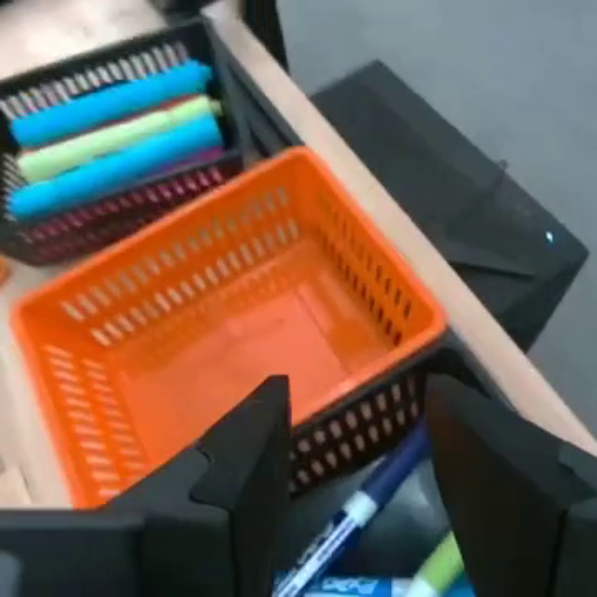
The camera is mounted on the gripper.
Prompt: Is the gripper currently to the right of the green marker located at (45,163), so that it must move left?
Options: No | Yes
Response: Yes

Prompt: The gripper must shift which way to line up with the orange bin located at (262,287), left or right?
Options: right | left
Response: left

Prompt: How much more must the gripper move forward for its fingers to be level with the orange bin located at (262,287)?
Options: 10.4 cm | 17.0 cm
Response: 17.0 cm

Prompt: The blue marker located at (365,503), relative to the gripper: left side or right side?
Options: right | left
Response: right

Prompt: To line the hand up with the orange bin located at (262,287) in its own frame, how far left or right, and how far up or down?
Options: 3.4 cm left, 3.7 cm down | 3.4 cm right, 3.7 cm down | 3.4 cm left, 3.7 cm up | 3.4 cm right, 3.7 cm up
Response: 3.4 cm left, 3.7 cm down

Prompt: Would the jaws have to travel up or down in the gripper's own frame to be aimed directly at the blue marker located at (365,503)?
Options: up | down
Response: down

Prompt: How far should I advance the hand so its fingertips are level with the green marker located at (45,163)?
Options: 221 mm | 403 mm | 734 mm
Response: 221 mm

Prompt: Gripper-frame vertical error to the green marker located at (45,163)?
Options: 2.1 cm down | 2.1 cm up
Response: 2.1 cm up

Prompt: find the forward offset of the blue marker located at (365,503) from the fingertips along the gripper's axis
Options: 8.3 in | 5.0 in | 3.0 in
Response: 3.0 in

